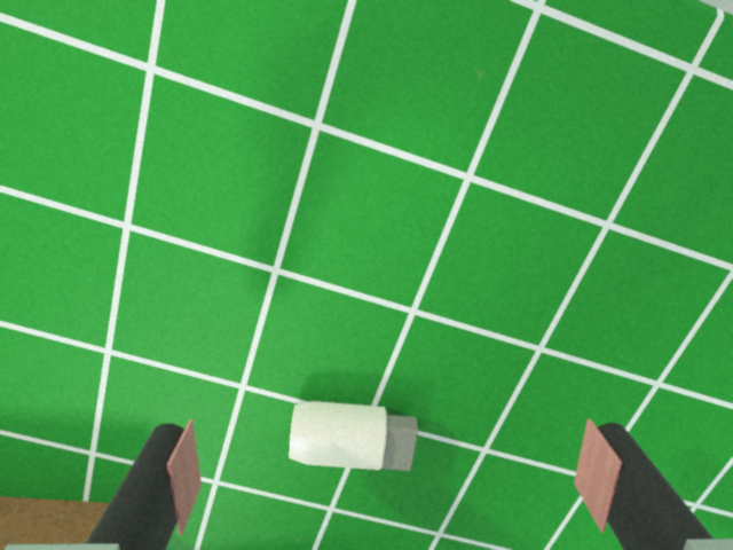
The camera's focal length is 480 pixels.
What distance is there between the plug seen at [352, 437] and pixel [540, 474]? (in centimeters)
About 7.8 cm.
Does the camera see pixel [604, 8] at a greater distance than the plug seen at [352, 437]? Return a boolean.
False
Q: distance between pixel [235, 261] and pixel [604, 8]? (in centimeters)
About 12.1 cm.
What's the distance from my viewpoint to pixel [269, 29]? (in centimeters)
About 12.3 cm.
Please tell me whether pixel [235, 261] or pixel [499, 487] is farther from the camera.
Pixel [499, 487].
